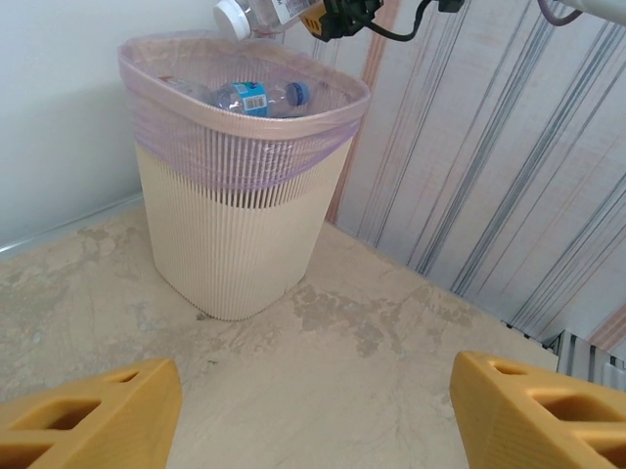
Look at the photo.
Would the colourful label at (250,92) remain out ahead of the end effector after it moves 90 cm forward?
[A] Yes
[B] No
[B] No
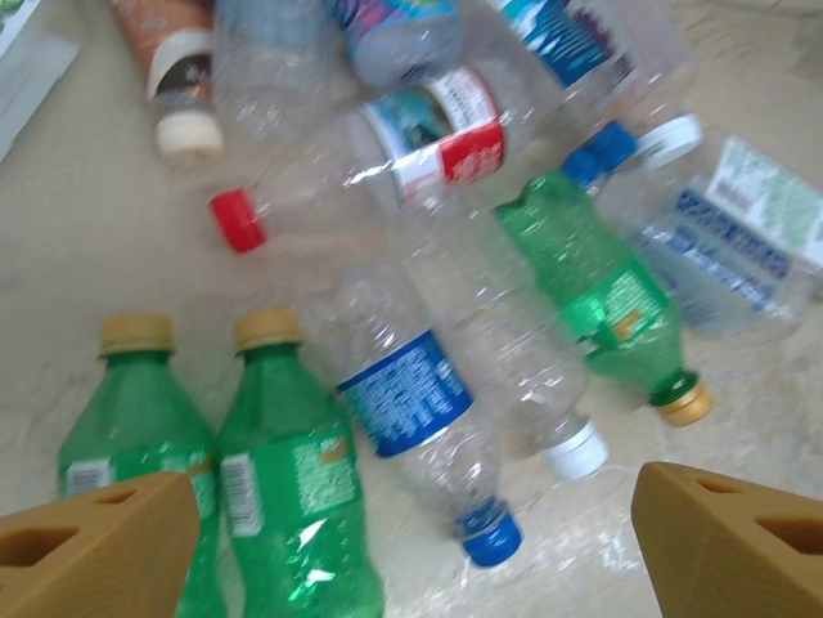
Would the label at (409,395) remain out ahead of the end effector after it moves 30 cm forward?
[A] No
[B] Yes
[A] No
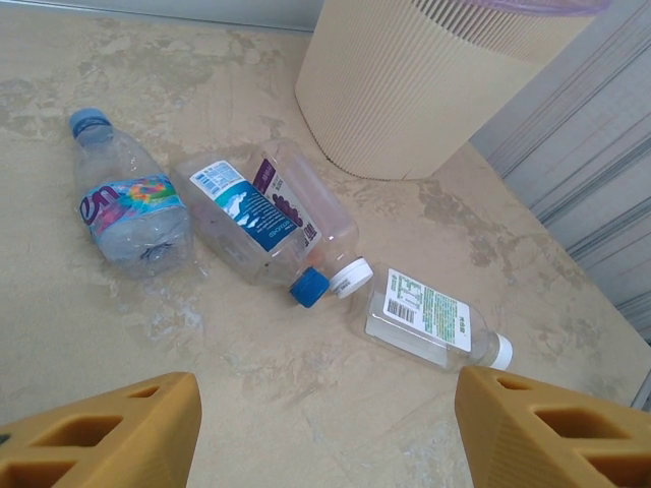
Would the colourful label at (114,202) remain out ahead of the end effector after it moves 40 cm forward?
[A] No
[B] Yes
[A] No
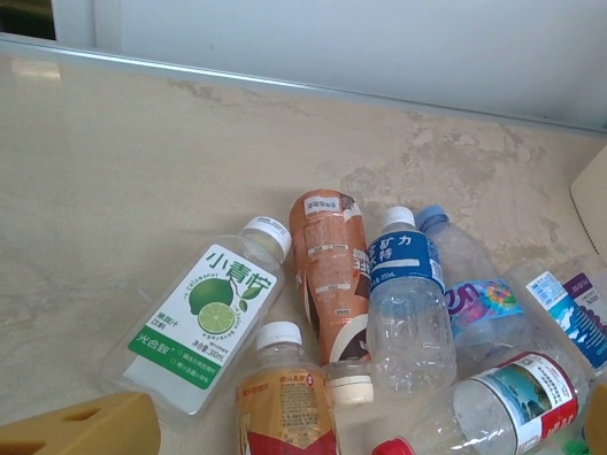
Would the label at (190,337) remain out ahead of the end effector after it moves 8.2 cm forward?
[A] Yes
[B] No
[A] Yes
